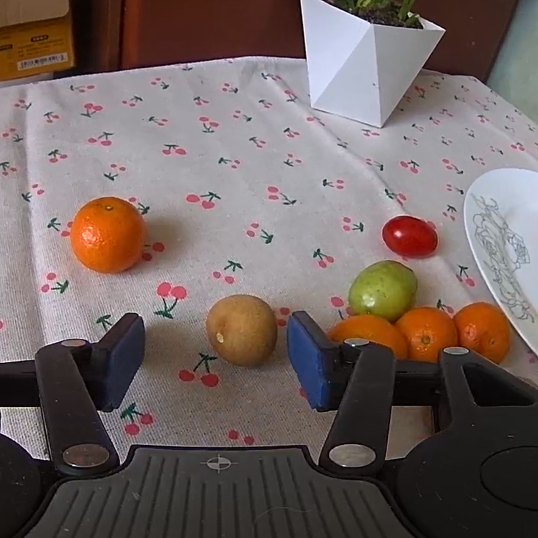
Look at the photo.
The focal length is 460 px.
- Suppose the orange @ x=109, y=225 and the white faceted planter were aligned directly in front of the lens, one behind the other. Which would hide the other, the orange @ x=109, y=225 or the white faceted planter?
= the orange
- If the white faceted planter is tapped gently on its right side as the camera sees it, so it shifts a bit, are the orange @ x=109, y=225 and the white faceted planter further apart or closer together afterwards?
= closer together
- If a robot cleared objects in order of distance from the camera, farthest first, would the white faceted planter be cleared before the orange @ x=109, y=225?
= yes
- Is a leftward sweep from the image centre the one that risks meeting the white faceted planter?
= no
